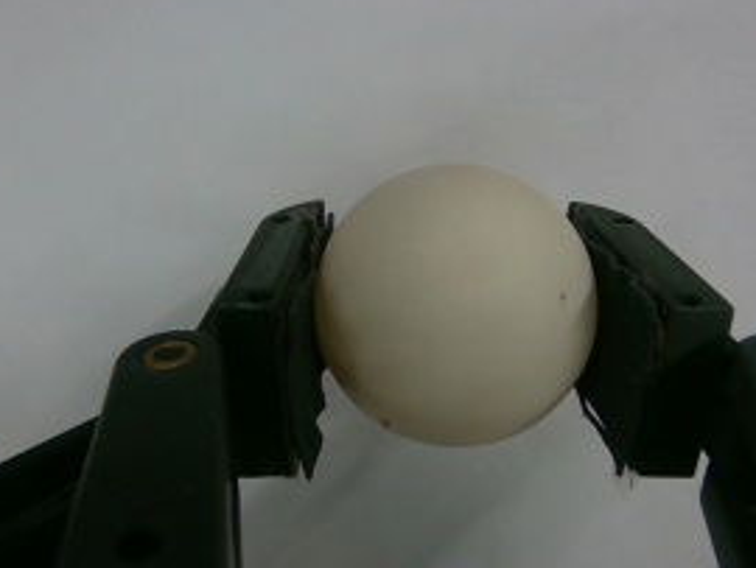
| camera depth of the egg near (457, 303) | 0.076 m |
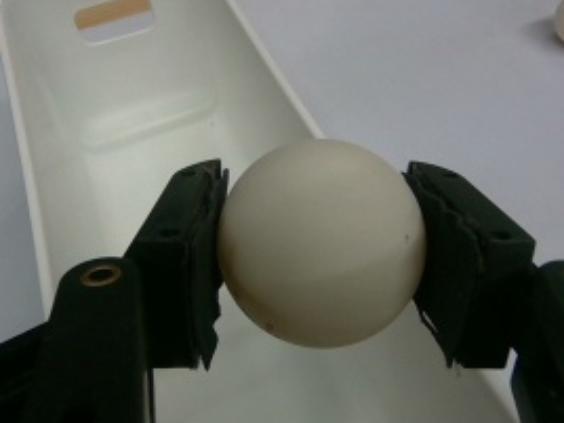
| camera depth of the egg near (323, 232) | 0.080 m |
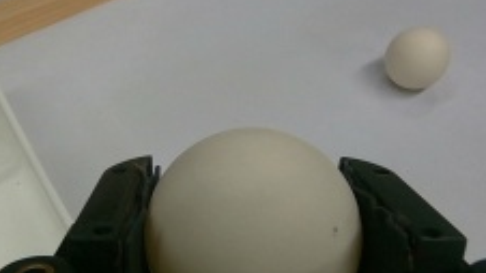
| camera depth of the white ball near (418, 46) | 0.295 m |
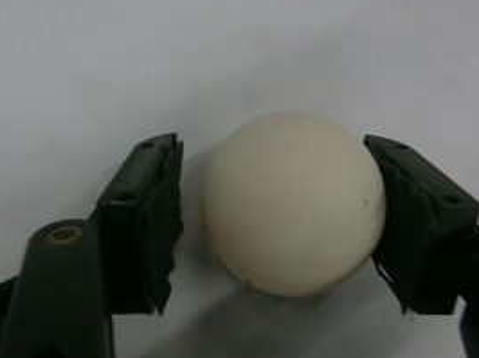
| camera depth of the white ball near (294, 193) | 0.075 m |
